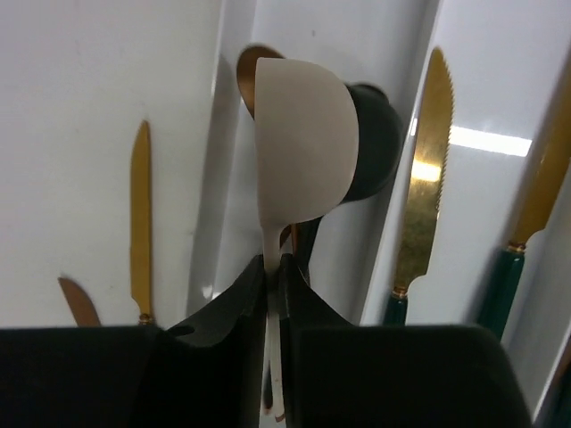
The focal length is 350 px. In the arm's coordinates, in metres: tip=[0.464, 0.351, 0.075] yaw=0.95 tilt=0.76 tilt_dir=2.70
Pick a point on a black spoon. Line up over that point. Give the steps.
Black spoon: at (379, 144)
Spot straight below the gripper: (285, 249)
Error right in the image ≈ 0.041 m
Error up in the image ≈ 0.047 m
Image right, in the arm's axes = (cos(yaw), sin(yaw)) = (cos(0.95), sin(0.95)) = (0.582, 0.813)
Image up, in the arm's axes = (-sin(yaw), cos(yaw)) = (-0.813, 0.582)
Move = error right * image right + error up * image up = 0.041 * (0.582, 0.813) + 0.047 * (-0.813, 0.582) = (-0.014, 0.061) m
New position = tip + move = (0.464, 0.351) + (-0.014, 0.061) = (0.450, 0.412) m
Distance to move = sqrt((-0.014)^2 + 0.061^2) = 0.063 m
Lined up to begin with (within 0.02 m)? 0.063 >= 0.02, so no
